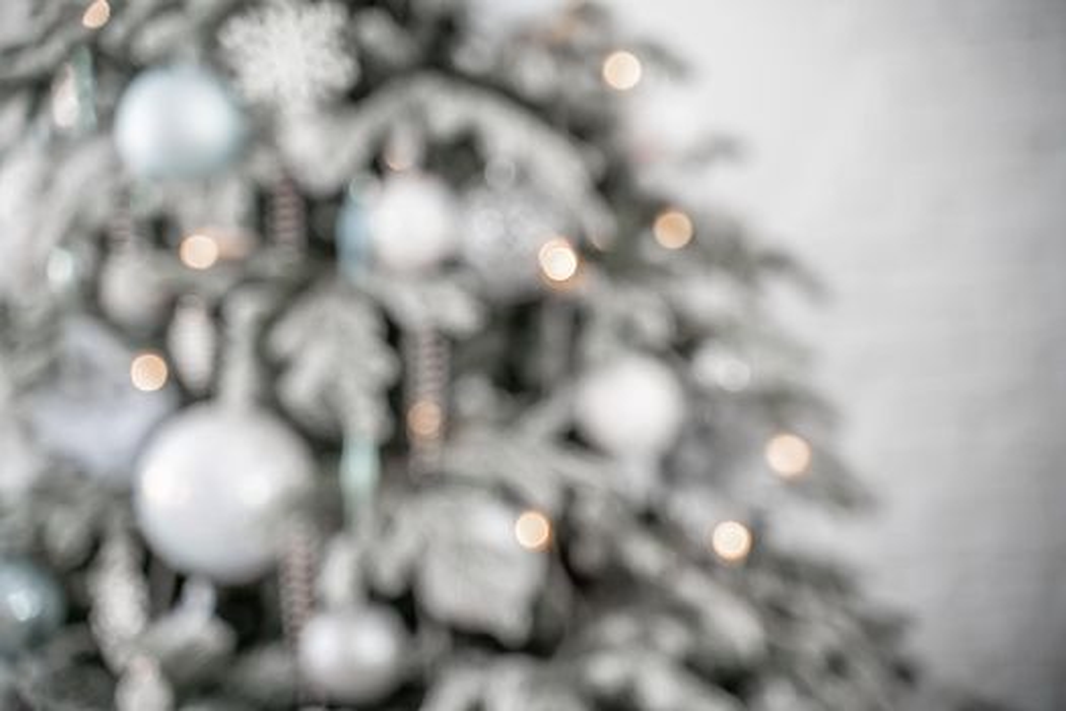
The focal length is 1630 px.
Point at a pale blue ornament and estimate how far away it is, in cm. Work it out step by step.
Position in the image: (177, 124)
Edges: (114, 124), (244, 122)
Apparent size = √((244 - 114)² + (124 - 122)²) = 130 px
True size ≈ 7.4 cm
Depth = focal length × true size / apparent size = 1630 × 7.4 / 130 = 92.8 cm
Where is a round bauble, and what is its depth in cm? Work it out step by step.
Position in the image: (220, 490)
Edges: (175, 567), (264, 413)
Apparent size = √((264 - 175)² + (567 - 413)²) = 178 px
True size ≈ 10.1 cm
Depth = focal length × true size / apparent size = 1630 × 10.1 / 178 = 92.5 cm
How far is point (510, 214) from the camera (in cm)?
100.4
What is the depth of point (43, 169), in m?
0.959
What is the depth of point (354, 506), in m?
0.930
